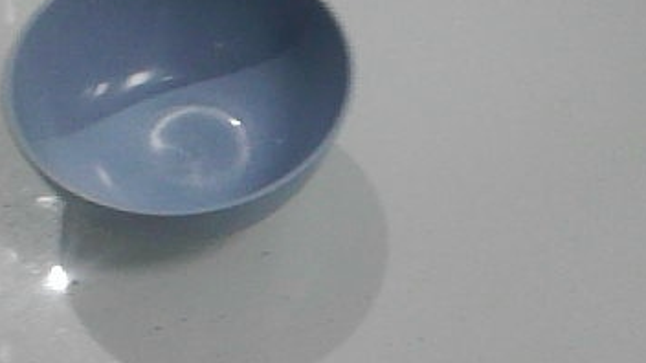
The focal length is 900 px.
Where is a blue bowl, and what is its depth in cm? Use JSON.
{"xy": [177, 83], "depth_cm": 40.9}
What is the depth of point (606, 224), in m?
0.37
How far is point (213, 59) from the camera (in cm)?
40.7
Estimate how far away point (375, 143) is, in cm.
39.7
